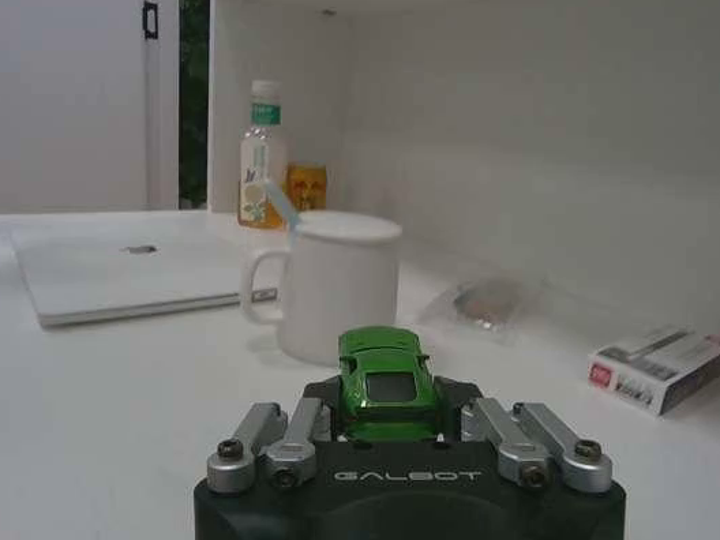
(1) Could you estimate how far the surface at (439, 66) is from the camera? Use cm.
Solution: 74.1 cm
(2) What is the range offset of the surface at (685, 138) behind the mug seen at (333, 282)? Use cm.
Solution: 12.3 cm
(3) What is the distance between the camera and the surface at (315, 27)? Use cm.
Solution: 86.7 cm
(4) what is distance between the surface at (707, 232) and the mug seen at (333, 282)
Use cm.
Solution: 35.6 cm
(5) Of the surface at (707, 232) and the surface at (85, 330), which is a longer way from the camera?
Solution: The surface at (707, 232)
